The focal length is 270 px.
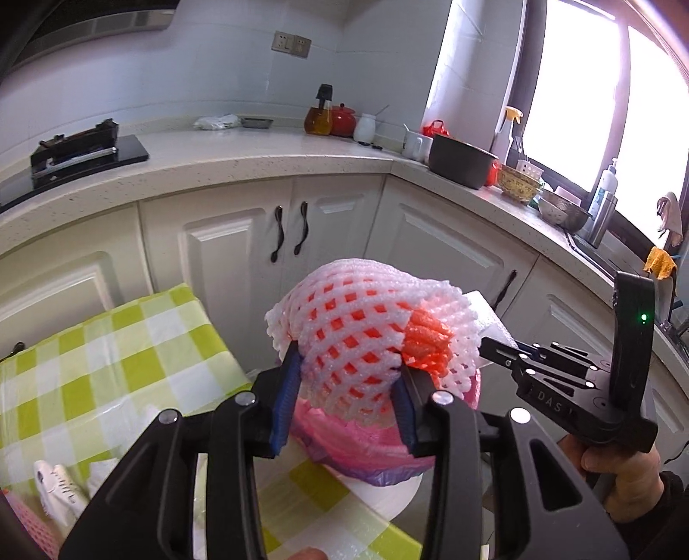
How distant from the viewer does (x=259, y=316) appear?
63.3 cm

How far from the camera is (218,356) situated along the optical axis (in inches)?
12.12

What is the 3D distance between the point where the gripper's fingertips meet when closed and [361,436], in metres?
0.12

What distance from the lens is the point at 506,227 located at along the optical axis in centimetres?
48.4

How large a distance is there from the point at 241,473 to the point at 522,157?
1272 mm

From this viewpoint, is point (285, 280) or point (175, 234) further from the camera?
point (285, 280)

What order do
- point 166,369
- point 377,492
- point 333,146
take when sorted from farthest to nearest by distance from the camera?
1. point 333,146
2. point 377,492
3. point 166,369

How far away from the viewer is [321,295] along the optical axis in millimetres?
122

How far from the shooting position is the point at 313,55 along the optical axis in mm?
801

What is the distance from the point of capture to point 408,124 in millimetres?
778

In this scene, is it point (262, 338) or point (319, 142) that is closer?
point (319, 142)

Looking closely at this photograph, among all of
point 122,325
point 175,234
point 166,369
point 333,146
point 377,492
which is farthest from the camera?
point 333,146

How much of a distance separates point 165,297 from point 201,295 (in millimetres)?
109

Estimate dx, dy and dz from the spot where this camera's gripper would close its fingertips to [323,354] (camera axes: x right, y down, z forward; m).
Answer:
(-0.008, -0.005, -0.021)

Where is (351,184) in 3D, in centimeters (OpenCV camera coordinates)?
(1.9, -23.9, 60.9)

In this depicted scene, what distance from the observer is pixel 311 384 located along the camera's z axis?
0.12 m

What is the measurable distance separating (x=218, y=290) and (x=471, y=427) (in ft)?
1.71

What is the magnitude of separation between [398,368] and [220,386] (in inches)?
10.12

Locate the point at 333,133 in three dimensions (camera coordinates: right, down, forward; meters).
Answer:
(-0.034, -0.544, 0.858)

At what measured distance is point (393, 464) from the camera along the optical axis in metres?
0.20

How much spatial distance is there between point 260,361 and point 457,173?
73.7cm

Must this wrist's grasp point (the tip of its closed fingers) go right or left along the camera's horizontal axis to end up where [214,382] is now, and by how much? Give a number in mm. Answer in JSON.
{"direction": "left", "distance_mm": 154}

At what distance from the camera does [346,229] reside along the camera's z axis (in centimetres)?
70.4

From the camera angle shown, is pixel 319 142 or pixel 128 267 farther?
pixel 319 142

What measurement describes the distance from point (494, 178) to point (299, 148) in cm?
64.0

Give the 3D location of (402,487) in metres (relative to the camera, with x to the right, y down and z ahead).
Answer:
(0.096, 0.330, 0.329)

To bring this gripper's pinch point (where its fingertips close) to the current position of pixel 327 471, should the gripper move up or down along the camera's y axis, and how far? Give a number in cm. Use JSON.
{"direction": "down", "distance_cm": 16.0}
